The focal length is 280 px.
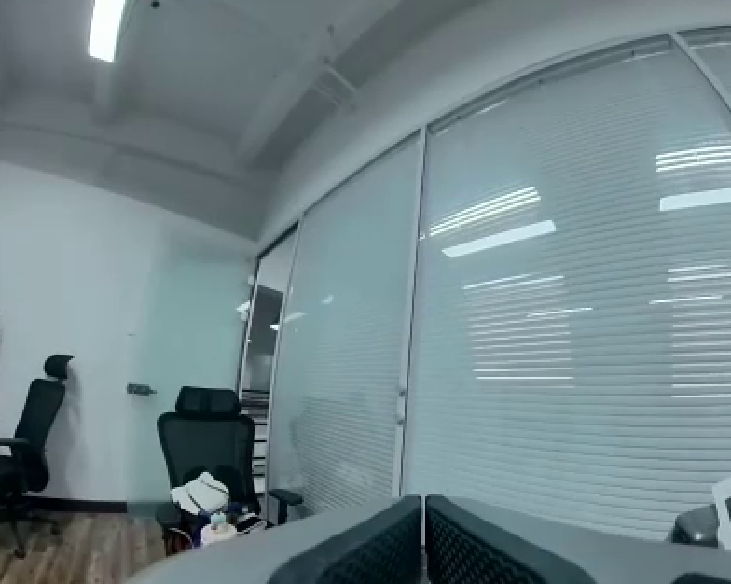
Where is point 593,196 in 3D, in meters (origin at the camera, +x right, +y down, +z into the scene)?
(0.592, -0.293, 0.616)

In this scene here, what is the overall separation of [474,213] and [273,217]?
2.221 metres

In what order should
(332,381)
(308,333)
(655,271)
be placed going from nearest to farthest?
(655,271), (332,381), (308,333)

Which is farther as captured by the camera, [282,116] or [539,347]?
[282,116]

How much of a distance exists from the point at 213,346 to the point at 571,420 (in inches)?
101.41

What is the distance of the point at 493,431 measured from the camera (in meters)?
0.609

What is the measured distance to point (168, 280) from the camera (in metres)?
2.242

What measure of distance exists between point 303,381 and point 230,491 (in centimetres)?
69.6

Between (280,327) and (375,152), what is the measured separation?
3.813 feet

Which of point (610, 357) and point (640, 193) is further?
point (640, 193)

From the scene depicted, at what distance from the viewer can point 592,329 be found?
519 millimetres

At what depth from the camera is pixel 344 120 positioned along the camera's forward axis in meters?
2.231

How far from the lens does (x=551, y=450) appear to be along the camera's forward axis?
1.593 feet

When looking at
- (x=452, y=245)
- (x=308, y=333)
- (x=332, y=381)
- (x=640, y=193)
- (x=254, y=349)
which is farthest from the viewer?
(x=254, y=349)

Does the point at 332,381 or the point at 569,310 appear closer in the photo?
the point at 569,310

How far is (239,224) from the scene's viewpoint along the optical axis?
2.772 meters

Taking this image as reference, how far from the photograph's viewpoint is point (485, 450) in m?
0.603

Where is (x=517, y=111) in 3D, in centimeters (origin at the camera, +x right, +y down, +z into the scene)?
(53.0, -71.7, 92.5)

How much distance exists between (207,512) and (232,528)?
817 millimetres

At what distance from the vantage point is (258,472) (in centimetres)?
181.5

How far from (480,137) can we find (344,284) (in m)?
0.852

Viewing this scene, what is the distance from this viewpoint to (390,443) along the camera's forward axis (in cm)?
83.3

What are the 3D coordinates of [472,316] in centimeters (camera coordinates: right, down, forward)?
(31.0, 6.4, 78.1)
